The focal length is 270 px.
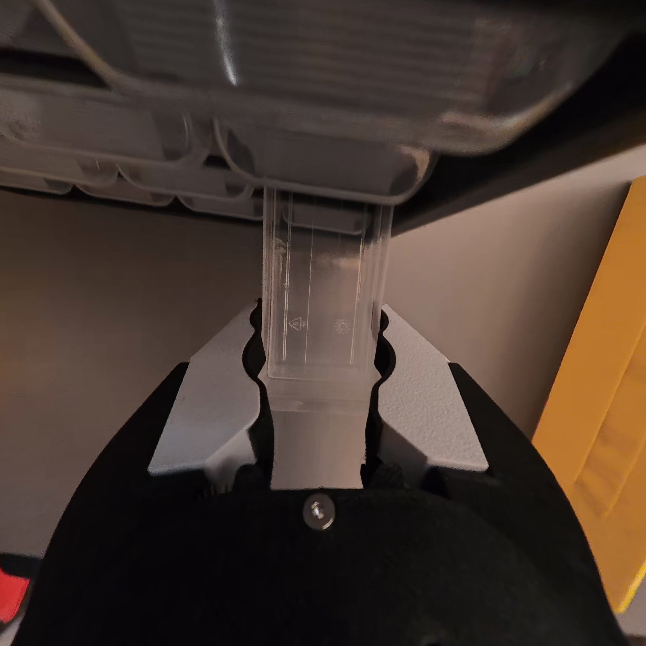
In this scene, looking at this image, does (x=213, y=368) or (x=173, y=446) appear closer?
(x=173, y=446)

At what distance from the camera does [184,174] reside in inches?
4.36

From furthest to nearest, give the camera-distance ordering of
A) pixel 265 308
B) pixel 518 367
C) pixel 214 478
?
pixel 518 367, pixel 265 308, pixel 214 478

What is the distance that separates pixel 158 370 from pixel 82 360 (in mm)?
65

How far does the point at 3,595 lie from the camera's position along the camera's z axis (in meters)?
1.119

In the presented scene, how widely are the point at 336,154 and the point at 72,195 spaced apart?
22.7 centimetres

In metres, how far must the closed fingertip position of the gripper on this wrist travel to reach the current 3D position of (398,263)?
0.097

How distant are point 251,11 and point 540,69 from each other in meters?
0.038

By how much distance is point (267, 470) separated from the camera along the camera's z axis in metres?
0.250

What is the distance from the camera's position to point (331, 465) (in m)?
0.257

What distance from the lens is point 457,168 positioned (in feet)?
0.200

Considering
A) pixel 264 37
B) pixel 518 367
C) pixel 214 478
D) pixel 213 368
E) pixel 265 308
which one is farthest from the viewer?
pixel 518 367

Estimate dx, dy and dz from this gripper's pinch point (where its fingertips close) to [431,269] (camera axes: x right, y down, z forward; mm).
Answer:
(89, -30, 66)

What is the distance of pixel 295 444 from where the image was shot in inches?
9.94

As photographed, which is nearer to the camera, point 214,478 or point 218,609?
point 218,609

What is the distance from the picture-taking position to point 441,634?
3.8 centimetres

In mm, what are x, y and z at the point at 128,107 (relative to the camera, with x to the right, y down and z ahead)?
(-45, -50, 63)

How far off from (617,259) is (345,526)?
276 mm

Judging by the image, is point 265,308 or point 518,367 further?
point 518,367

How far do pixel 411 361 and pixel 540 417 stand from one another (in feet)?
0.768

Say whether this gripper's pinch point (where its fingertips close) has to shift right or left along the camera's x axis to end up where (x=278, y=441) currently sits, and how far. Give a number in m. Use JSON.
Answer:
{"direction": "left", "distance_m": 0.039}

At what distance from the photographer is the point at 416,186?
7.2cm

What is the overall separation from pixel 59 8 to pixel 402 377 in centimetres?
9.7

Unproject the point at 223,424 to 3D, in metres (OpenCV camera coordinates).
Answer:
(-0.026, 0.026, 0.071)

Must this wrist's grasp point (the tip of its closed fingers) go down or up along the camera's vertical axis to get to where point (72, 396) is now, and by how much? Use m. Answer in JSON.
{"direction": "down", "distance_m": 0.079}

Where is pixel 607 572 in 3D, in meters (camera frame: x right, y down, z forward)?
(0.175, 0.154, 0.167)

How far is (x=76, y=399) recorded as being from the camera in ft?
0.798
